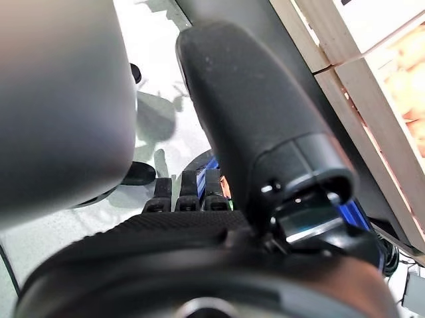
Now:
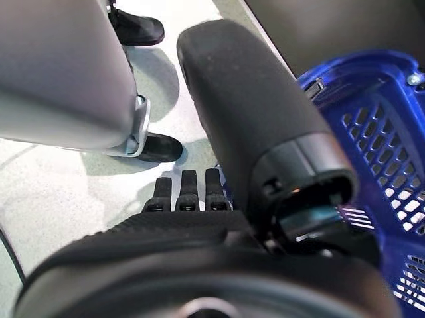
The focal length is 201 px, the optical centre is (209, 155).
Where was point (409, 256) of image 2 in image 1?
hidden
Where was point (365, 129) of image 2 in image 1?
hidden
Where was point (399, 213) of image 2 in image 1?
hidden
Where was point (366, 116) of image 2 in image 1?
hidden
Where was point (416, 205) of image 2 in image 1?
hidden
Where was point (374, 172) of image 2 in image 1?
hidden
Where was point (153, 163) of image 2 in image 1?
[131, 185]
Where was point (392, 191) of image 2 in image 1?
hidden
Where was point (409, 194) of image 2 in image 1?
hidden
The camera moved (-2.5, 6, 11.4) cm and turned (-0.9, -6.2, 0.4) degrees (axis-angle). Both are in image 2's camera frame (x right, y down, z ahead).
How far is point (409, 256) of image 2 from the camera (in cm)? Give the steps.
Same point in image 1: hidden, so can't triangulate
Depth by eye ~ 30.1 cm
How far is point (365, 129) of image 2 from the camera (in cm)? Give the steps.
Same point in image 1: hidden, so can't triangulate
Depth by eye ~ 30.2 cm
